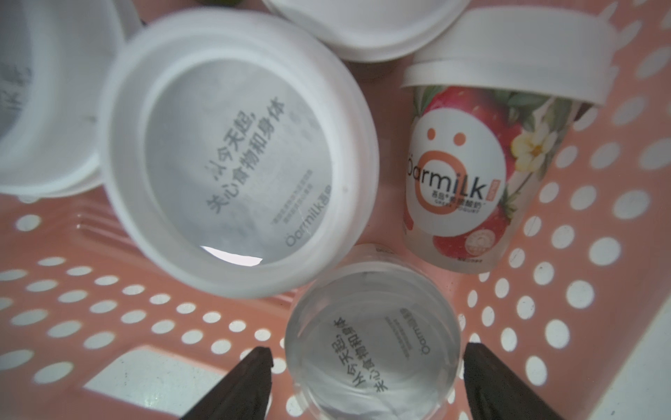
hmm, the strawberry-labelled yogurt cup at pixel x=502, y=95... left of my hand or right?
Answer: Right!
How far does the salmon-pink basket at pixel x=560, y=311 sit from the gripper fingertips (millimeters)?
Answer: Something like 81 mm.
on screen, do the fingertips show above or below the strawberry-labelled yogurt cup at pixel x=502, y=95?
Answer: In the image, the fingertips are below the strawberry-labelled yogurt cup at pixel x=502, y=95.
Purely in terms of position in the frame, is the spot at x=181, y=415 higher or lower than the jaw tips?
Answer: The spot at x=181, y=415 is lower in the frame.
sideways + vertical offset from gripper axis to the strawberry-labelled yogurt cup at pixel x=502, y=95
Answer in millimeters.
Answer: It's 48 mm to the right and 87 mm up.
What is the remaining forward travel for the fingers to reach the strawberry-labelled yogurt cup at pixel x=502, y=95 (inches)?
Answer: About 0.9 in along the axis.
